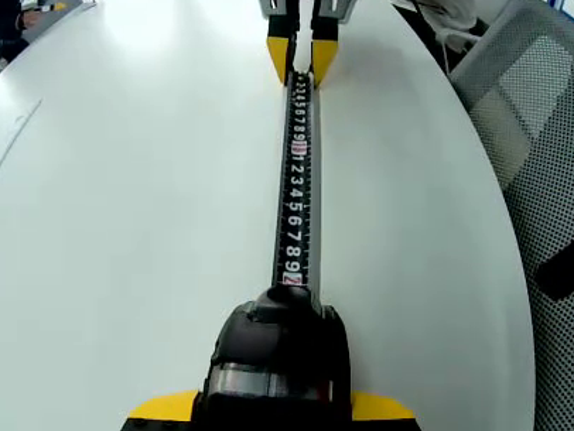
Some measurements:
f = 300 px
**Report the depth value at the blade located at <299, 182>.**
8.1 inches

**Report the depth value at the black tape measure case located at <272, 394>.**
2.7 inches

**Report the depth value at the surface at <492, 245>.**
7.3 inches

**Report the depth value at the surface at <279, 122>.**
9.9 inches

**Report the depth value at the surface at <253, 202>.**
8.2 inches

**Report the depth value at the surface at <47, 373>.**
5.6 inches

